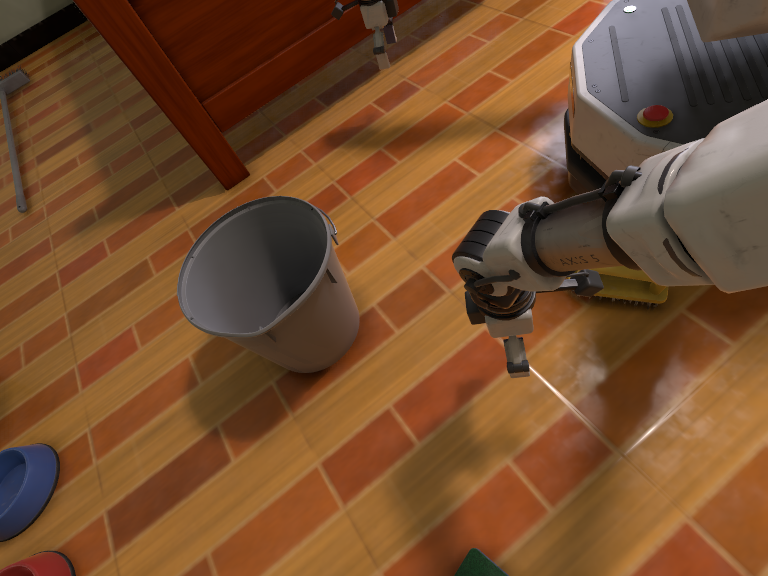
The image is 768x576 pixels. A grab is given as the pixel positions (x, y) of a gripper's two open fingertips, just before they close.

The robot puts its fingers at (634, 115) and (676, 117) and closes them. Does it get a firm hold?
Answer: Yes

